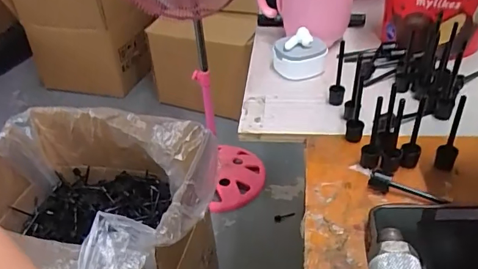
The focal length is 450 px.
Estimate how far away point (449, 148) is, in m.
0.337
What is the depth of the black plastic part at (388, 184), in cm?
33.9
